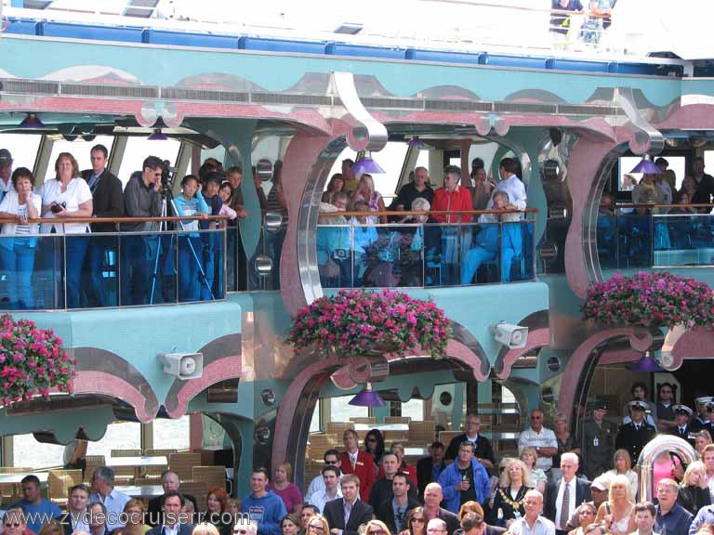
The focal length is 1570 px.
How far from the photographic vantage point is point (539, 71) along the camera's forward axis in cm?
2216

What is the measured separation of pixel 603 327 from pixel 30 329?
10115 mm

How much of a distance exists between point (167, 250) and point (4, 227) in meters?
1.99

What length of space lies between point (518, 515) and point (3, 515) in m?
5.41

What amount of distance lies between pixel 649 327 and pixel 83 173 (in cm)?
882

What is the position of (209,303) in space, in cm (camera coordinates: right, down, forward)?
(-177, 43, 1889)

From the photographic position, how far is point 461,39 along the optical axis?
21.9m

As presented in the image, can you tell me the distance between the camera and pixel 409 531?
14.8m

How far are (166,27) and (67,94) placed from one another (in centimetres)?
169

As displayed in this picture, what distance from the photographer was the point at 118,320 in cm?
1773

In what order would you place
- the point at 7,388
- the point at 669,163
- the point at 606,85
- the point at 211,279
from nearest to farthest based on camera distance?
the point at 7,388
the point at 211,279
the point at 606,85
the point at 669,163

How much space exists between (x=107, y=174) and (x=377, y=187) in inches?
423

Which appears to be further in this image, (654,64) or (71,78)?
(654,64)

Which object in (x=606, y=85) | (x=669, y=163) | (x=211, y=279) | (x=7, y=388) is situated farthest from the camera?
(x=669, y=163)

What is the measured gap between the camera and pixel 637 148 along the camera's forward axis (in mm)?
22781

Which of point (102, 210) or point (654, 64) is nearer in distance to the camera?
point (102, 210)

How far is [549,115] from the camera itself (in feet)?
72.8

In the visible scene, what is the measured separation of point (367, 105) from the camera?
20.2 m

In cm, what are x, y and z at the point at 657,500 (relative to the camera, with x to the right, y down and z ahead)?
(308, 238, 1608)

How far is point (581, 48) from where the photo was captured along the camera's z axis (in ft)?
76.8

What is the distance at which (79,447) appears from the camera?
25.9 meters

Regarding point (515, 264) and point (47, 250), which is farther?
point (515, 264)

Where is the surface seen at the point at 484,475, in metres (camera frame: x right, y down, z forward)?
(1.47, 2.39, 18.08)
